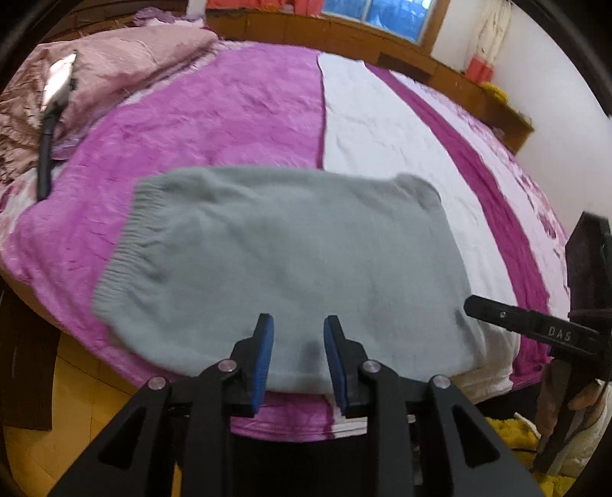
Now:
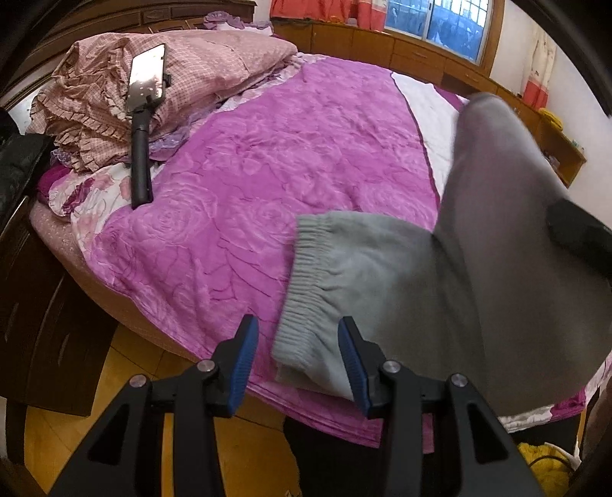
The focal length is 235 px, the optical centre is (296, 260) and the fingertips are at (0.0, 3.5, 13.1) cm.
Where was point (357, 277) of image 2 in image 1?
[179, 231]
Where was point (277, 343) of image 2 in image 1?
[95, 302]
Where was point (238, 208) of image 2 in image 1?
[102, 188]
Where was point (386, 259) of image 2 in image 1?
[220, 211]
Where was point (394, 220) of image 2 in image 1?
[241, 171]
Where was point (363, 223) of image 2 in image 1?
[202, 178]
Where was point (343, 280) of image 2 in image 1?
[165, 235]
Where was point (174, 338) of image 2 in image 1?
[55, 314]
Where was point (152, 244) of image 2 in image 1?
[39, 232]
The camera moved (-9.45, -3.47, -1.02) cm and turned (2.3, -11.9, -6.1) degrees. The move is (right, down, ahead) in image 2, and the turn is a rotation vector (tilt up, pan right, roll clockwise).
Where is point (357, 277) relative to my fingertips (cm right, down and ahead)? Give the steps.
Match in image 1: (179, 231)
Lens distortion: too large to triangulate
Depth ~ 17.8 cm
Right of the camera ~ 4.8 cm
Down from the camera ~ 1.3 cm
From the fingertips = (right, down, depth) - fingertips = (4.8, 1.3, 17.8) - (0.0, 3.5, 13.1) = (4.8, -2.2, 4.7) cm
If I closed now, would that point be between the fingertips? no
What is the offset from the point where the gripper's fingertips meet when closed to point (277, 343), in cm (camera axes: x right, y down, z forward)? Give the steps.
Match in image 1: (95, 302)
Lens distortion: too large to triangulate
Depth ~ 14.3 cm
Right of the camera ~ -1.2 cm
Down from the camera ~ 5.3 cm
From the fingertips = (right, down, depth) - fingertips = (-1.2, 5.3, 14.3) - (0.0, 3.5, 13.1) = (-1.2, 1.8, 1.2) cm
If I closed now, would that point be between the fingertips? no
